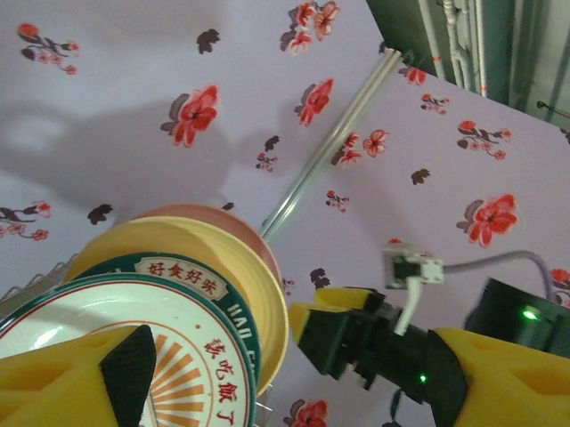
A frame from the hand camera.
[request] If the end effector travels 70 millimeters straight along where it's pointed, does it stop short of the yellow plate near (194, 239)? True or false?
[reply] true
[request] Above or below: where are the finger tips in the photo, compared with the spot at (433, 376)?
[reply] above
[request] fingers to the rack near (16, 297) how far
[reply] 295 millimeters
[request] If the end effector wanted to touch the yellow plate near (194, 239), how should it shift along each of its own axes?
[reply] 82 millimeters to the left, 94 millimeters down, 181 millimeters forward
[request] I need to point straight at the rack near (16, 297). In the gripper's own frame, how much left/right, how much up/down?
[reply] 225 millimeters to the left, 128 millimeters down
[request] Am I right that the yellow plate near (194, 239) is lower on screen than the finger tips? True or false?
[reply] false
